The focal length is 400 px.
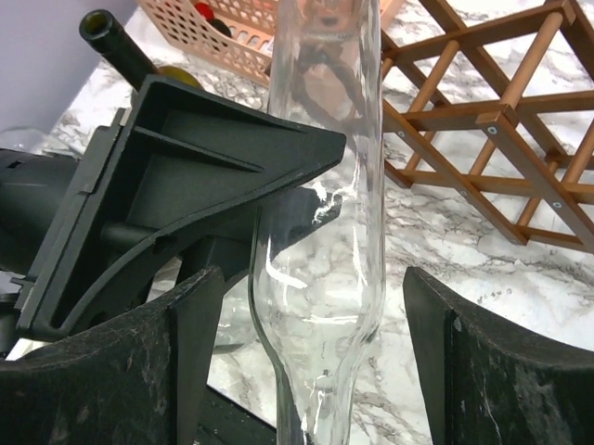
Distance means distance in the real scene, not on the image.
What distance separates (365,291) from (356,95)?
87 mm

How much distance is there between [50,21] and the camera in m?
0.66

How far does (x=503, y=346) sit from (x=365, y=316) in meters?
0.07

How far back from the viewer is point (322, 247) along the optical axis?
0.16 m

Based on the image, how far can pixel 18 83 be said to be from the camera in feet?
2.16

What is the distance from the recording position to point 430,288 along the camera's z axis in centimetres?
11.3

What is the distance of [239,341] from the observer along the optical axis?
0.51 m

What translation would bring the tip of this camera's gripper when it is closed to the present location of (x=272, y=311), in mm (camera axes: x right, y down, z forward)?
(-16, 13, 2)

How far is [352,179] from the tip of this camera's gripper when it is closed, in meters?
0.04

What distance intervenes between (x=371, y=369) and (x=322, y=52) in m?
0.40

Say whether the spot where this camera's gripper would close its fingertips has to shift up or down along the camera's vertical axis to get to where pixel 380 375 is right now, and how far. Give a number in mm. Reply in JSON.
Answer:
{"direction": "down", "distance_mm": 163}

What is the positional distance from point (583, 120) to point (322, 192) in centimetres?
50.8

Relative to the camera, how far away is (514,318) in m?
0.45

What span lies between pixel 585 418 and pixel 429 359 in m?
0.07

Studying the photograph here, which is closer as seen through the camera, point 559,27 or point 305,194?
point 305,194

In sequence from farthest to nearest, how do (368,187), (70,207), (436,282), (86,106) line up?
(86,106)
(368,187)
(70,207)
(436,282)

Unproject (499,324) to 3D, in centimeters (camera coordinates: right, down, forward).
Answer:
(4.6, 2.3, 8.7)

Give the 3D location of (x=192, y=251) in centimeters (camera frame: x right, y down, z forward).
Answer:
(-5.4, 1.5, 21.6)

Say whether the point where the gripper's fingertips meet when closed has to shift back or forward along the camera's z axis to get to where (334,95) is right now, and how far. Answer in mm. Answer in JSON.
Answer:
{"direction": "forward", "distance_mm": 26}

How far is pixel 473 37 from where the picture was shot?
37.6 centimetres

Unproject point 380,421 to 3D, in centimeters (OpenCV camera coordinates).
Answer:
(9.8, 23.1, 45.8)

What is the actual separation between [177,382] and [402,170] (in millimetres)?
450

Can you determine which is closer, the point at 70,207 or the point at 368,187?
the point at 70,207

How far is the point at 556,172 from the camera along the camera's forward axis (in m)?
0.47

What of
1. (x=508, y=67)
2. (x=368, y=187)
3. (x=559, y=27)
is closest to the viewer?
(x=368, y=187)

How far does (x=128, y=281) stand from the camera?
141 millimetres

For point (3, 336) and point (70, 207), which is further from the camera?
point (3, 336)
